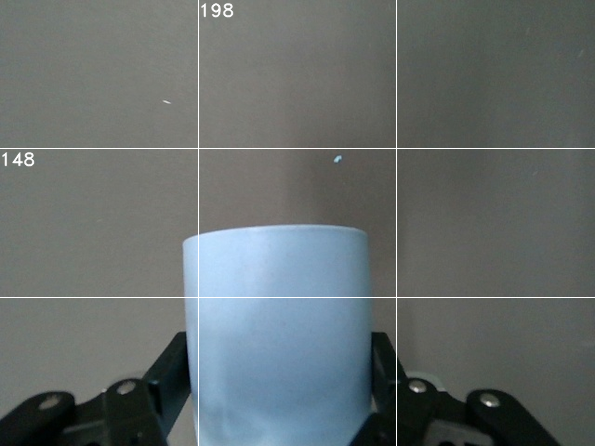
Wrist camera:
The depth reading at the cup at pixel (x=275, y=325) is 4in.
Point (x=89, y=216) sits 12in from the camera.
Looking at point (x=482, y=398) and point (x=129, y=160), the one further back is point (x=129, y=160).
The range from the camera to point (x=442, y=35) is 12in.
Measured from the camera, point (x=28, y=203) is 12in away.
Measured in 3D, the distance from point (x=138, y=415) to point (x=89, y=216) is 10in.
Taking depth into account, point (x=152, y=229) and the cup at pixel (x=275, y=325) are 9in apart.
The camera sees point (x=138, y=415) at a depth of 4in.
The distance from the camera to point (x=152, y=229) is 12in.
